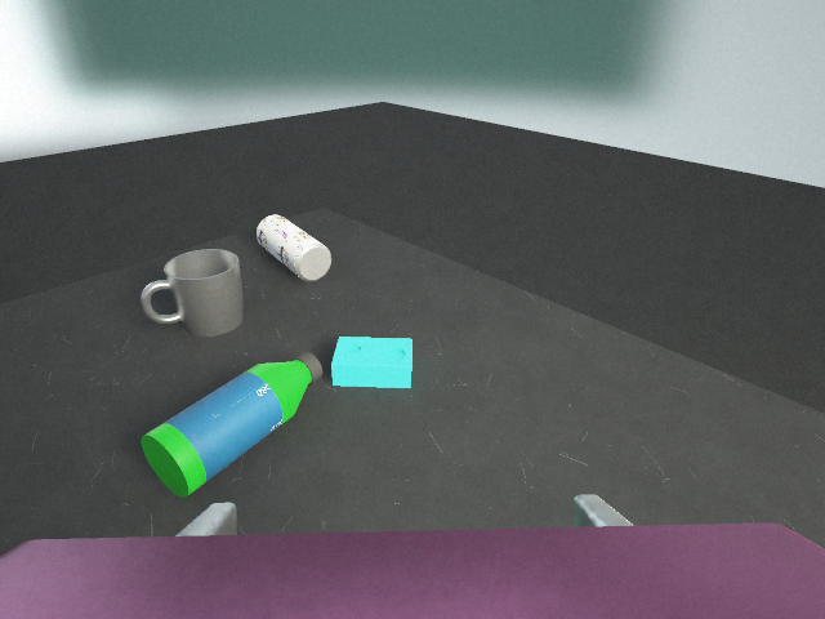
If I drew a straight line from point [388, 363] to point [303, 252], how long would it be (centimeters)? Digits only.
23.8
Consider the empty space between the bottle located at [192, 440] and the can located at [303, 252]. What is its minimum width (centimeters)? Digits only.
20.2
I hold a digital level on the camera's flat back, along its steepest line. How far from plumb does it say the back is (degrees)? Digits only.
31
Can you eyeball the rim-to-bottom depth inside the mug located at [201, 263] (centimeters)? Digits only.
6.8
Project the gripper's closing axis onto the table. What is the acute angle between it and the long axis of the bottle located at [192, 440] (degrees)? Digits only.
54
